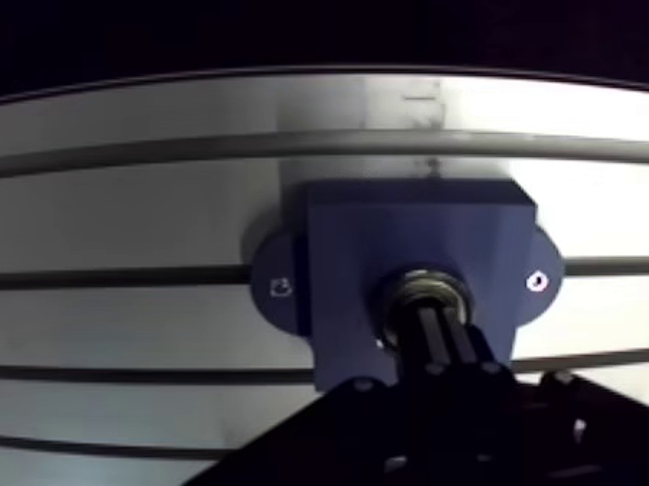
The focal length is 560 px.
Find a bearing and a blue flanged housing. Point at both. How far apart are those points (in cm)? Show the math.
Bearing: at (423, 289), depth ≈ 17.7 cm
Blue flanged housing: at (351, 245), depth ≈ 17.7 cm
Difference across the image ≈ 2.7 cm
Depth difference = 17.7 - 17.7 = 0.0 cm
Total distance = √(difference across the image² + depth difference²) = √(2.7² + 0.0²) = 2.7 cm
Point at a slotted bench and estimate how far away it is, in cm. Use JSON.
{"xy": [93, 217], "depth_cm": 19.4}
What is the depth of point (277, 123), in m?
0.180
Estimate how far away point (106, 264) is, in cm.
20.4
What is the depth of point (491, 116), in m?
0.181
